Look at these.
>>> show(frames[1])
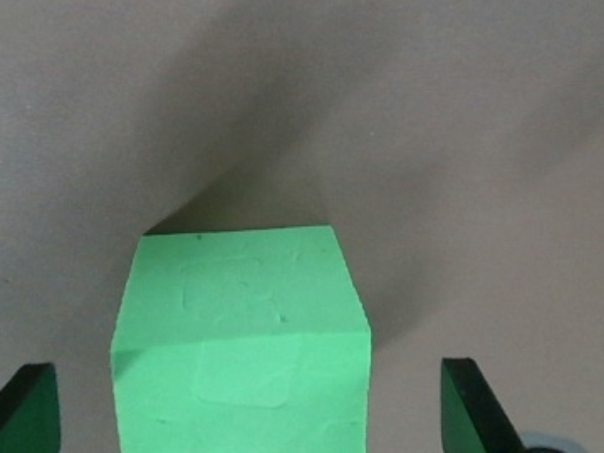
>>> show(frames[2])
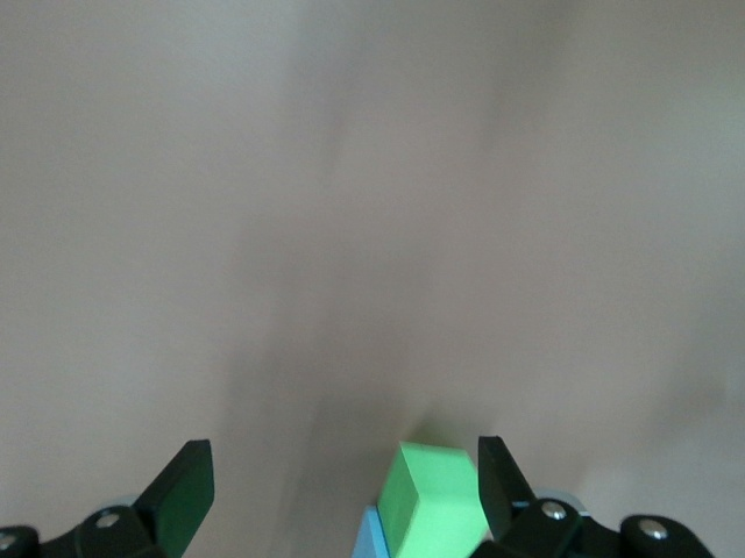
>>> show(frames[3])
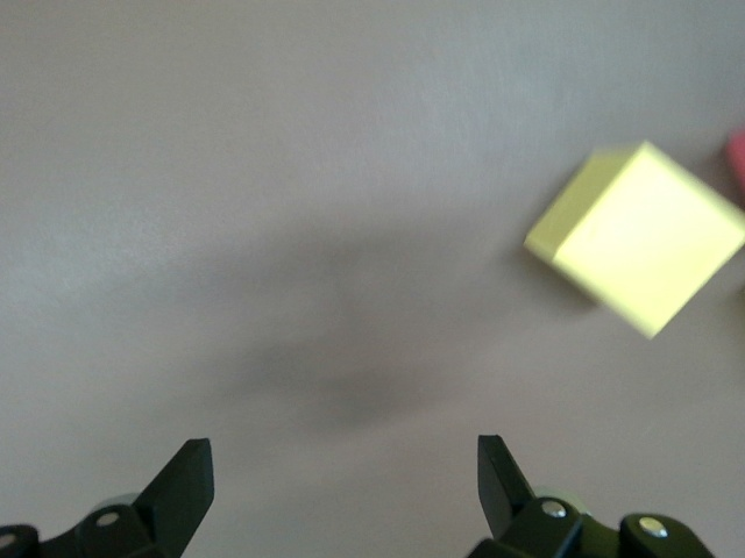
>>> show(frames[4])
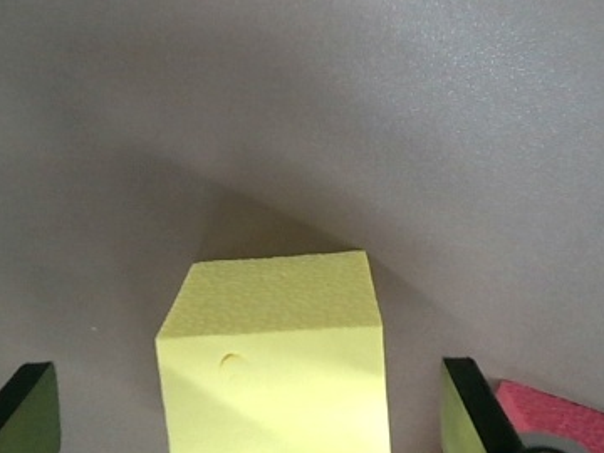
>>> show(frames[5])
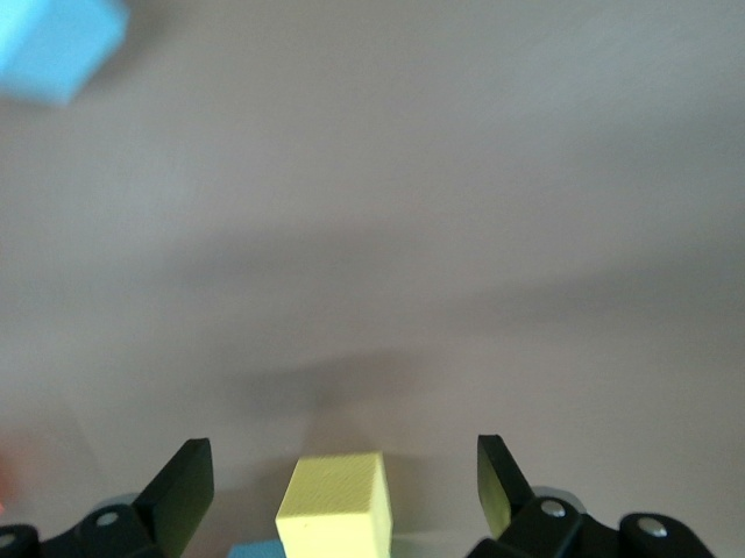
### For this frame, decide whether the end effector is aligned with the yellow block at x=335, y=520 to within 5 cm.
nope

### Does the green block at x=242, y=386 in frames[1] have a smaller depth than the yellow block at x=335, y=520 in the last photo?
yep

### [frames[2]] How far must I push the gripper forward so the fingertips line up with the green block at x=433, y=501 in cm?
12.6 cm

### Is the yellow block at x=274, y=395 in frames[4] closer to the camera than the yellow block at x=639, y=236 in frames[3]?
yep

